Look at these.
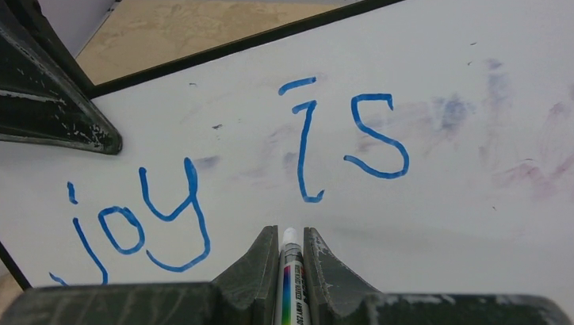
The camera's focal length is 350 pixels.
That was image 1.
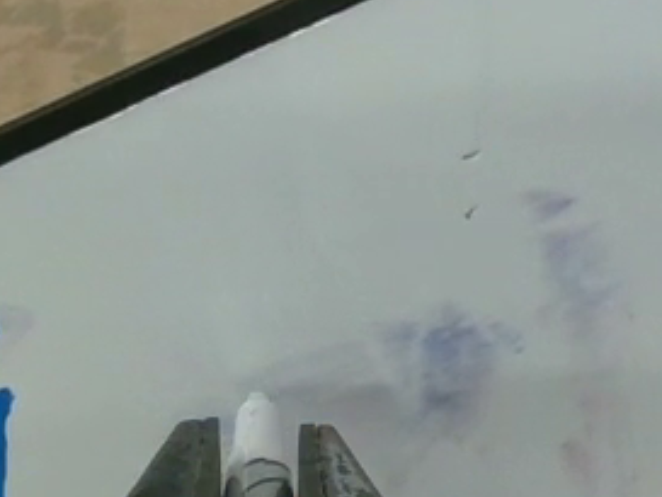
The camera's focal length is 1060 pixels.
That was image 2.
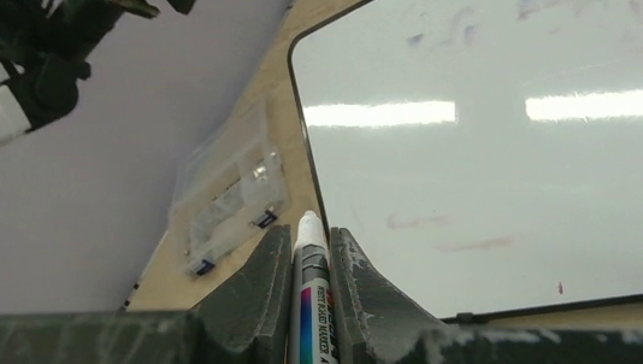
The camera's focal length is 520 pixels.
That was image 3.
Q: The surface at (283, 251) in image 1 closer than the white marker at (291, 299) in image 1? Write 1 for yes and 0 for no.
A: 0
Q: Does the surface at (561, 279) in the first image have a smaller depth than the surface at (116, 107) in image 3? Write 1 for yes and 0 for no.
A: 1
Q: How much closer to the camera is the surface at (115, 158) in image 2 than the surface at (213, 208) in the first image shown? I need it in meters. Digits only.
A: 0.029
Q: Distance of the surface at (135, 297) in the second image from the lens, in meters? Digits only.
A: 0.182
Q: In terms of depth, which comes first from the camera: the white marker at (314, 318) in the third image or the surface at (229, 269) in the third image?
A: white marker at (314, 318) in the third image
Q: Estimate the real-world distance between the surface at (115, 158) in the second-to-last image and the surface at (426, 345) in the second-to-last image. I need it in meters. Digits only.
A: 0.063
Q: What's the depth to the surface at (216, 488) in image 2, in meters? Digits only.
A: 0.115
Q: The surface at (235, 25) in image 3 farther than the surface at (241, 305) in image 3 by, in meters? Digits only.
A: 0.898
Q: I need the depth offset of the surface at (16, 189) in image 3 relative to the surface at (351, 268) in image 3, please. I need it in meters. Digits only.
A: 0.646
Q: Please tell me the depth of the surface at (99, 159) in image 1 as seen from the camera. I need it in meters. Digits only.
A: 0.196
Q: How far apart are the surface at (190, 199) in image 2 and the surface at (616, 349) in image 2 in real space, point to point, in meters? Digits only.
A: 0.082
